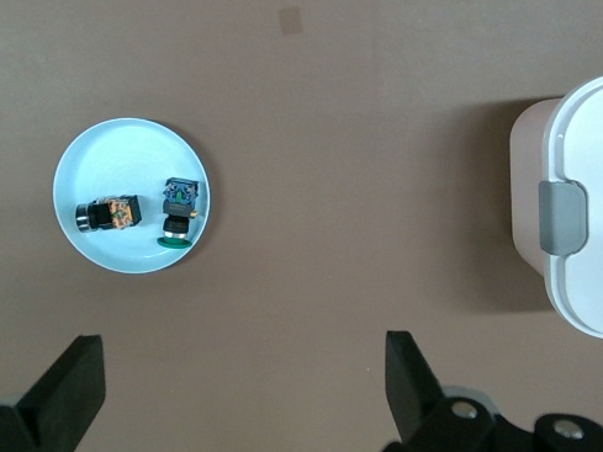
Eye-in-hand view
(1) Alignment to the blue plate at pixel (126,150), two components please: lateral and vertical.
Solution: 17.0 cm to the left, 4.0 cm up
